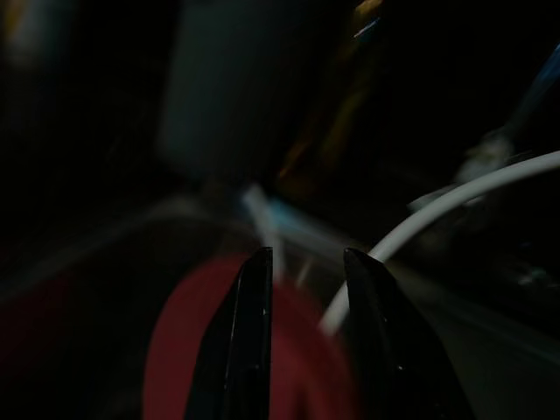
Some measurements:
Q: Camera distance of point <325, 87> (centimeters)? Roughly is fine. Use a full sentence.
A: Point <325, 87> sits 31 centimeters from the camera.
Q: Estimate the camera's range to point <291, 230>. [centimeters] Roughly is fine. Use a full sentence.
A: Point <291, 230> has a depth from the camera of 33 centimeters.
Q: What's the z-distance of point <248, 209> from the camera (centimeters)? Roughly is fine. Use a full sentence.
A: Looking through the camera, point <248, 209> is about 32 centimeters away.
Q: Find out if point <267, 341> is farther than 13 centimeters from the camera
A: Nope
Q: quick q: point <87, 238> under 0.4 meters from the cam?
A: Yep
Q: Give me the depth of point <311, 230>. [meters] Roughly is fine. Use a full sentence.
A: In this image, the depth of point <311, 230> is roughly 0.33 meters.
